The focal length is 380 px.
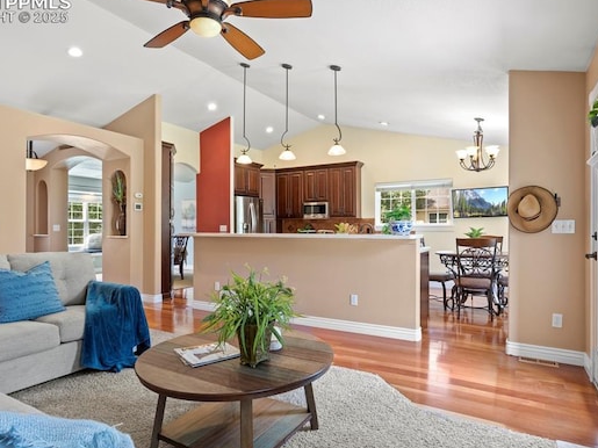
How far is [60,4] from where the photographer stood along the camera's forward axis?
12.2ft

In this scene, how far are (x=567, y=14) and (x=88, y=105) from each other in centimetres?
542

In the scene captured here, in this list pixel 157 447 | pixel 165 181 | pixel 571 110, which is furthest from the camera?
pixel 165 181

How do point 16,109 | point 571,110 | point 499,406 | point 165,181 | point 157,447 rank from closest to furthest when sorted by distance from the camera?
point 157,447 → point 499,406 → point 571,110 → point 16,109 → point 165,181

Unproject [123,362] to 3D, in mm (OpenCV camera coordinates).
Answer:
(-1412, 1118, 3029)

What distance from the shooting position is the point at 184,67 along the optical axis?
524 cm

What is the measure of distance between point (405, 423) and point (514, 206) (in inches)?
85.2

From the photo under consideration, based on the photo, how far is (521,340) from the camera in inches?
132

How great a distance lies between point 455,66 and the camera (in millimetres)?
3394

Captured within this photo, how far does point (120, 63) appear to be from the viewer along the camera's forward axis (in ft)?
15.5

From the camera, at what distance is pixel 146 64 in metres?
4.93

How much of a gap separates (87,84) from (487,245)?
18.0 feet

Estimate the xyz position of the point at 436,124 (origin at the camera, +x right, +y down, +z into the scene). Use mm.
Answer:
(2151, -1556, 5993)

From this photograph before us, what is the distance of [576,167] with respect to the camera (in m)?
3.15

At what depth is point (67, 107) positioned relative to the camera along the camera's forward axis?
512cm

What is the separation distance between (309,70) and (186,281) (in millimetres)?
5408

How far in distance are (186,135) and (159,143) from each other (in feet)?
4.42

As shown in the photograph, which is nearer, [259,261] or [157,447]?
[157,447]

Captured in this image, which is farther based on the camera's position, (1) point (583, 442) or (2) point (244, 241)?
(2) point (244, 241)

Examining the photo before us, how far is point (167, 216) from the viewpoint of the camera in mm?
6121

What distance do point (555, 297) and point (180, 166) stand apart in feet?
21.7

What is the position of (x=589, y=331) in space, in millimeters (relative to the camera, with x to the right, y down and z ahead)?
(2291, 849, 2992)

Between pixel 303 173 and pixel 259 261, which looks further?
pixel 303 173
